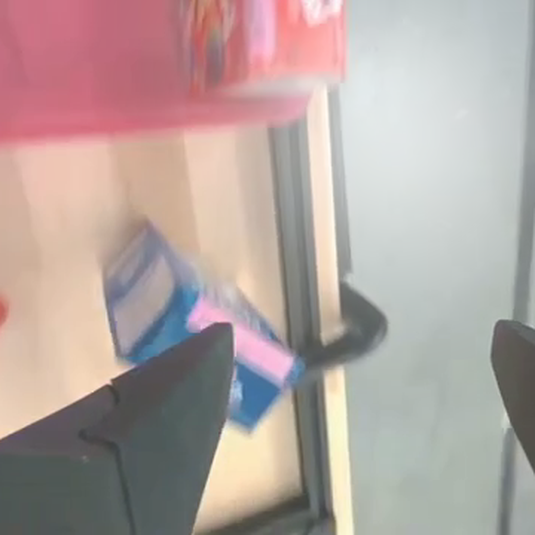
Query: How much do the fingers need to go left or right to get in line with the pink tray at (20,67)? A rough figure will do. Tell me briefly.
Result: I'd say 169 mm left.
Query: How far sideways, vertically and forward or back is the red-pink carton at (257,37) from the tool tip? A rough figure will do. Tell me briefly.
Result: It's 36 mm left, 71 mm up and 88 mm forward.
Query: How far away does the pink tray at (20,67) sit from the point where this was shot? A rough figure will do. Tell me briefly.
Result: Somewhere near 244 mm.
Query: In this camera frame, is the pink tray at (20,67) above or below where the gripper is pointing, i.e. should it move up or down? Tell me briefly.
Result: Go up to aim at the pink tray at (20,67).
